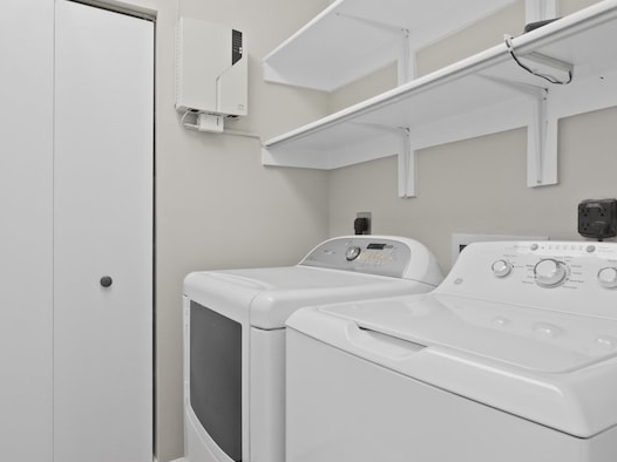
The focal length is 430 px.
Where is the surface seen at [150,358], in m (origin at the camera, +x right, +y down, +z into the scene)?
(-0.65, 0.52, 1.73)

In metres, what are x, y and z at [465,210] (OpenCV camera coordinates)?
(0.54, -0.07, 1.53)

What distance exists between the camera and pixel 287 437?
3.12 ft

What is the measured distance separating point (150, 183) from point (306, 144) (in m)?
0.74

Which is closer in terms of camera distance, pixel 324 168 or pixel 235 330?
pixel 235 330

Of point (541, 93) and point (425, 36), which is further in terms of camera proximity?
point (425, 36)

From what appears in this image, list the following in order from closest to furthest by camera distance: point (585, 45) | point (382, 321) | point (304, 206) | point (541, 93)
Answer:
point (382, 321)
point (585, 45)
point (541, 93)
point (304, 206)

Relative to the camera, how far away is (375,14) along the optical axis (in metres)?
1.64

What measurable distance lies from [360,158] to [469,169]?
58cm

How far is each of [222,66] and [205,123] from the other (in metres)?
0.25

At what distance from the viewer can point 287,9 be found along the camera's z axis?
210 centimetres

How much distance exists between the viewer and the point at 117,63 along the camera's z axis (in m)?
1.67

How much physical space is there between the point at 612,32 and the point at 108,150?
158cm

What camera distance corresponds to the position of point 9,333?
1462 millimetres

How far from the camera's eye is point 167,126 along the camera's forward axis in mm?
1772

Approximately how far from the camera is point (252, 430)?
1055mm

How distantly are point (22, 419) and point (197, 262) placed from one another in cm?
84

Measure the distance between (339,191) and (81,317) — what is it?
1289mm

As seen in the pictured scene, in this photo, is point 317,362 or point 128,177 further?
point 128,177

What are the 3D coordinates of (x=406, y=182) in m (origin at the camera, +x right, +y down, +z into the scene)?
(0.39, -0.19, 1.75)

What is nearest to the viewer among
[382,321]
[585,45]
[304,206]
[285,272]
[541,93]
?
[382,321]

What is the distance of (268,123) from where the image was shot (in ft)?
6.72

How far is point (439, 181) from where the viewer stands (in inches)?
64.3
